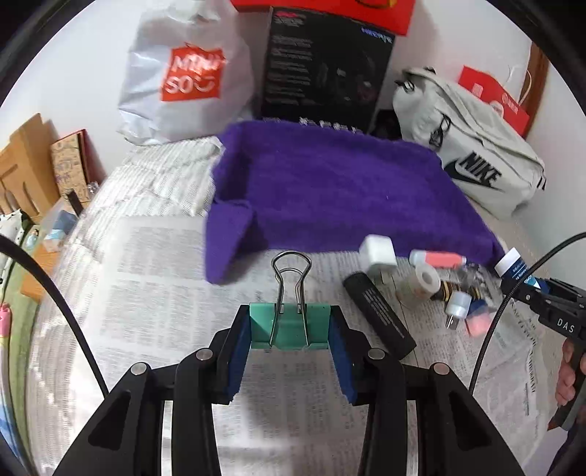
Query: Camera-to-black bar at [379, 315] range?
Result: 154 mm, roughly.
Query: Which sits further from the lens, the point at [212, 119] or the white charger at [377, 253]?
Result: The point at [212, 119] is deeper.
Query: What is the range offset of the Miniso bag at [187, 77] behind the green binder clip at [289, 326]?
Result: Roughly 98 mm.
Query: distance camera the pink tube at [438, 259]
Result: Close to 196 mm.
Query: closer to camera: the point at [388, 247] or the point at [388, 110]?
Result: The closer one is the point at [388, 247].
Query: Which has the lower depth value, the tape roll at [425, 280] or the purple towel at [330, 187]?
Result: The tape roll is closer.
